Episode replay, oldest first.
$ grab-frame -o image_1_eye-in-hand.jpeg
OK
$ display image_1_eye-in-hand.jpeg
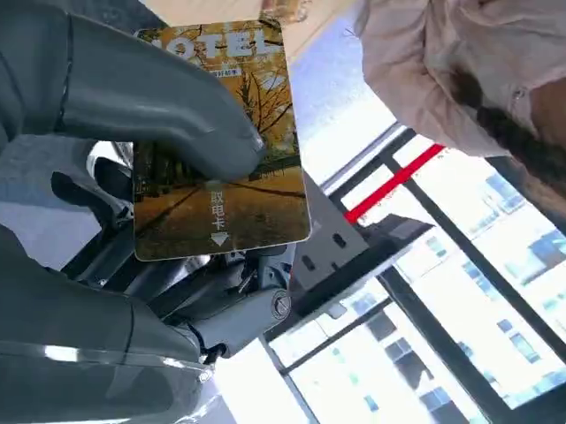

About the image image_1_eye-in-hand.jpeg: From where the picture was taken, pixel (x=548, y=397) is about 2.88 m away.
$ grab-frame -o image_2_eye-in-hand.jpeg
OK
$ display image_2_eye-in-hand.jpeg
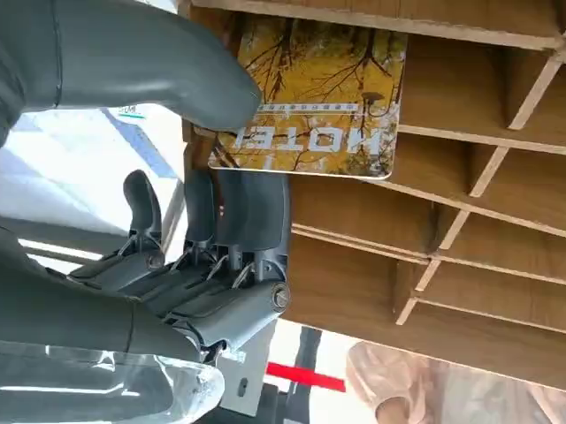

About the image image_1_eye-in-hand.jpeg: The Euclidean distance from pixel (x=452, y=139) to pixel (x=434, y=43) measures 0.20 m.
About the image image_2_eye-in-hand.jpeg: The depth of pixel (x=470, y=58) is 0.13 m.
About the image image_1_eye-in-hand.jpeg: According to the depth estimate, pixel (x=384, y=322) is 3.44 m from the camera.
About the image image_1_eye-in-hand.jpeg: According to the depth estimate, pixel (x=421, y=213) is 3.38 m from the camera.
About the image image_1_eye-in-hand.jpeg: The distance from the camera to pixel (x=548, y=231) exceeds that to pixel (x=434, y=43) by 2.19 m.
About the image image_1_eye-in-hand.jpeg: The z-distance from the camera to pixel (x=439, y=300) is 3.26 m.
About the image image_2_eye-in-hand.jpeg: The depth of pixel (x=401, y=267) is 0.20 m.
